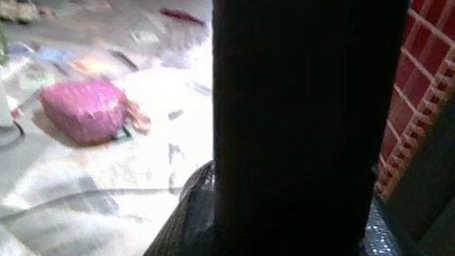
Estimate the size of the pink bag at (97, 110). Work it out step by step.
Physical span ≈ 26.8 cm
Edge pixels: (47, 116), (126, 108)
Span in pixels = sqrt((126 - 47)^2 + (116 - 108)^2) = 79 px
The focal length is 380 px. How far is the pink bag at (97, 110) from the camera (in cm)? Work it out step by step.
Depth = focal length * physical span / span in pixels = 380 * 26.8 / 79 = 128.9 cm
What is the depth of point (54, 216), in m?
1.035
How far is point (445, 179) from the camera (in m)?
0.564
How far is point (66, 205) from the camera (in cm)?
107.0
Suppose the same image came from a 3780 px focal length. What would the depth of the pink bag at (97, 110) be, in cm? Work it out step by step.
Depth = focal length * physical span / span in pixels = 3780 * 26.8 / 79 = 1282.3 cm
